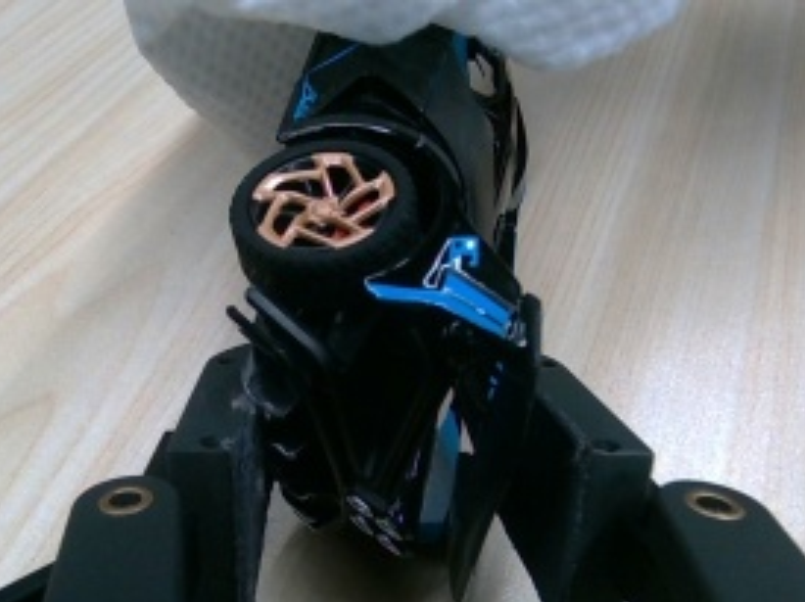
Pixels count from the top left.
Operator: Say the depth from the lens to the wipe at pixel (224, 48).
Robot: 118 millimetres.
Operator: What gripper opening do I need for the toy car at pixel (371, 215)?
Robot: 33 millimetres.
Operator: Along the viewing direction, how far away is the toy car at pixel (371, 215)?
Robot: 78 millimetres.
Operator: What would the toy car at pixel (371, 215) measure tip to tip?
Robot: 71 millimetres.
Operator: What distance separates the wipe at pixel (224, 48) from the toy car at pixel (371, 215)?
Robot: 62 millimetres.
